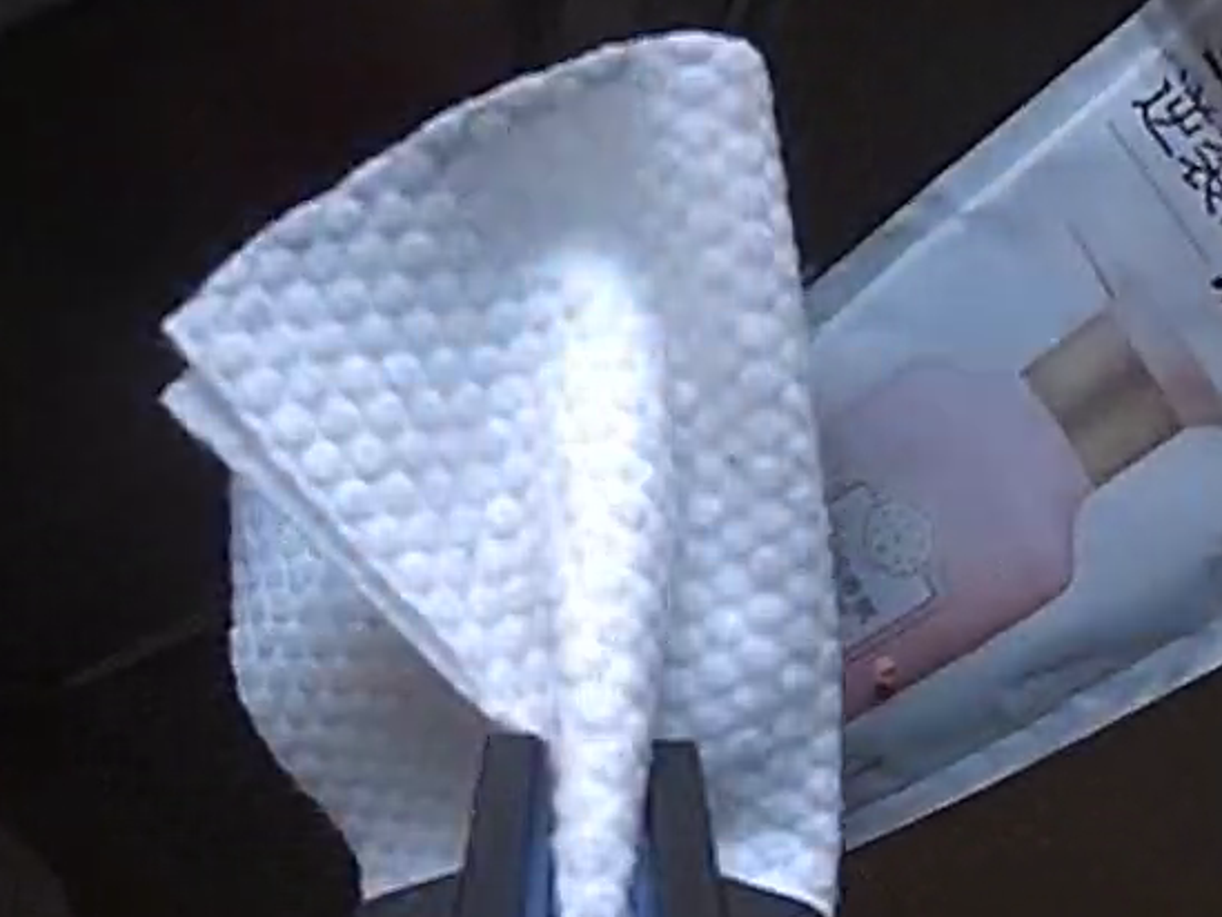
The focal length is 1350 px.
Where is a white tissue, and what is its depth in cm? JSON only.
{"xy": [493, 395], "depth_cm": 11.8}
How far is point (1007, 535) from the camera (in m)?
0.137
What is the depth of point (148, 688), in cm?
76.7
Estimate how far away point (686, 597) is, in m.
0.115
